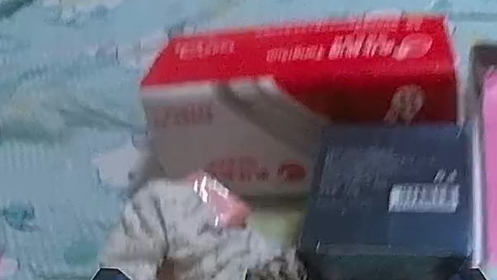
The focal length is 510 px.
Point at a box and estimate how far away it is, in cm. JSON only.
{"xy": [236, 105], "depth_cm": 26.9}
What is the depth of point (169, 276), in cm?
25.1
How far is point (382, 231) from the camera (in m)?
0.21
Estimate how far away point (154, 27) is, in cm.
48.3
